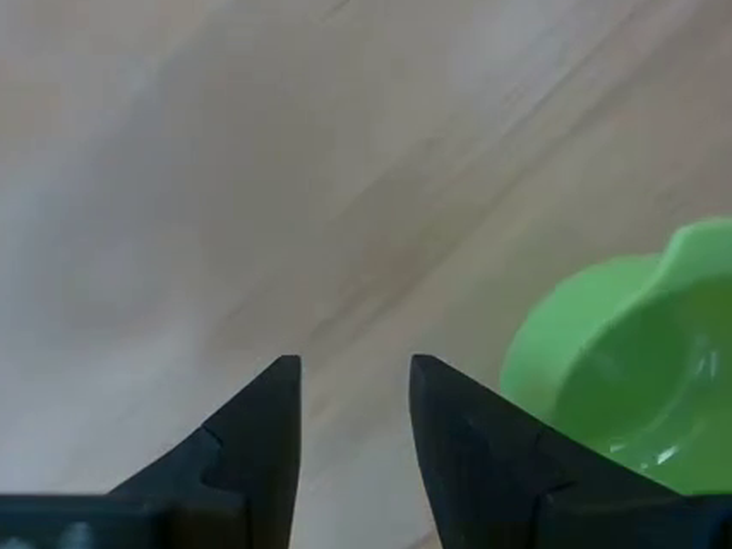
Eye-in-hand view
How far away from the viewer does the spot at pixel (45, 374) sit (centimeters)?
11.6 cm.
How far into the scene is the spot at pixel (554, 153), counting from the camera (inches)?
4.9 in.
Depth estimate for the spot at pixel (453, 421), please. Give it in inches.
3.3 in.
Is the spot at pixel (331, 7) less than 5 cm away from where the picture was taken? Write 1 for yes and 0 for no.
0
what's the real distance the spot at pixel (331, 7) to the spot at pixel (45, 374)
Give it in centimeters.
9.9 cm.
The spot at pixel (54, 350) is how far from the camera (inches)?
4.5 in.
